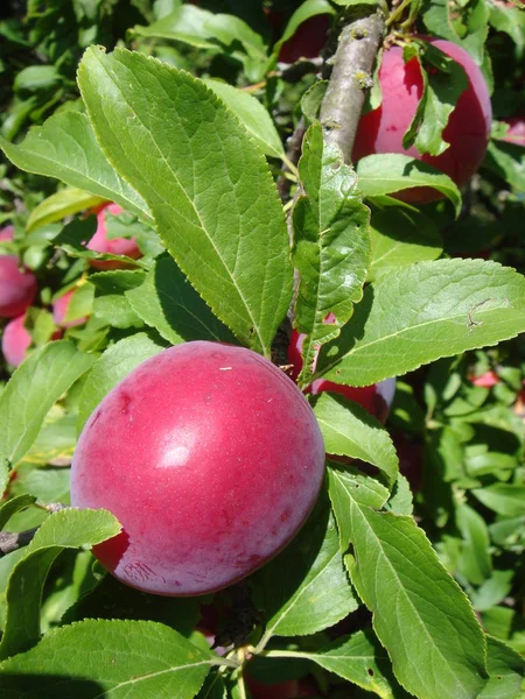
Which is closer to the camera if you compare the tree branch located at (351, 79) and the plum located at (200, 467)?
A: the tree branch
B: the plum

B

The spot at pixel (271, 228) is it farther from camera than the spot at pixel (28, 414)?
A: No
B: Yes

A

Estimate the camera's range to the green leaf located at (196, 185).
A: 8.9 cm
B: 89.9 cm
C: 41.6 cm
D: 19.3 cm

D

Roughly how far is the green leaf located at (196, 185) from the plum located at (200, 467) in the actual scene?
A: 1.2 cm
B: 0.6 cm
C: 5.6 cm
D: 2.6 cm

C

